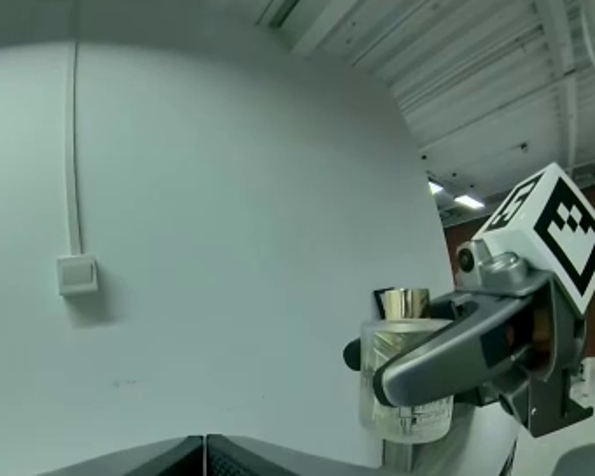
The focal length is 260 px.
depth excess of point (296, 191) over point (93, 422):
24 in
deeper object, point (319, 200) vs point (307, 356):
point (319, 200)
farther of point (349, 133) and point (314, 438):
point (349, 133)
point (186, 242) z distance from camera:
26 in
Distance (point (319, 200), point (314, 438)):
33 in
